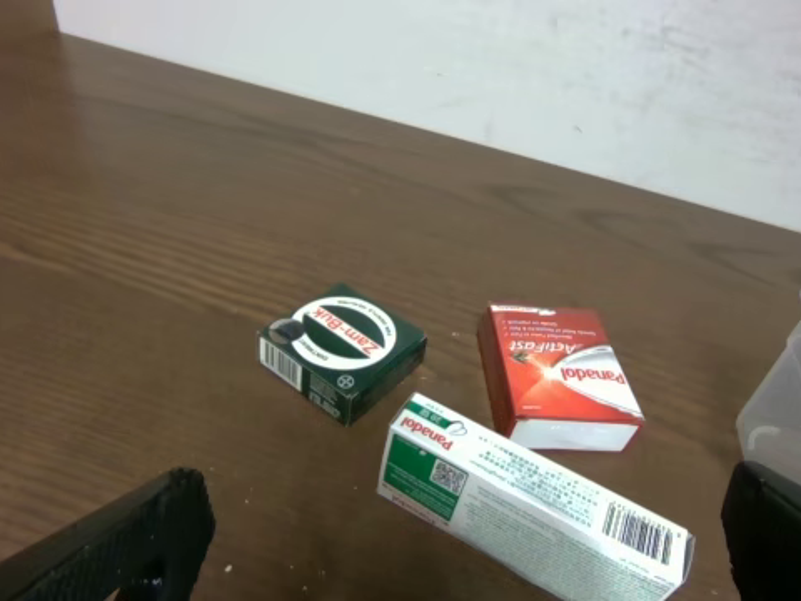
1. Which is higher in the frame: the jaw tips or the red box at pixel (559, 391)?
The red box at pixel (559, 391) is higher in the frame.
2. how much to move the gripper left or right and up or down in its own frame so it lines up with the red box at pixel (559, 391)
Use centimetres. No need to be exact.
The sideways and vertical offset from the gripper's axis to the red box at pixel (559, 391) is 5 centimetres right and 9 centimetres down.
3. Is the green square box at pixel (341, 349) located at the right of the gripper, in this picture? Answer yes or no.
No.
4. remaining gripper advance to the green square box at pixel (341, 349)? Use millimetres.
169 millimetres forward.
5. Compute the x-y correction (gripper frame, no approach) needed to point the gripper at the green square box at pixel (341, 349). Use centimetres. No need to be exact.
Move the gripper 6 centimetres left and 7 centimetres down.
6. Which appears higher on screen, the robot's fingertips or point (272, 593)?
In the picture, the robot's fingertips appear higher than point (272, 593).
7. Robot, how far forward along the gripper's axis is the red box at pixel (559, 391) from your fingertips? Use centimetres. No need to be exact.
That'd be 16 centimetres.
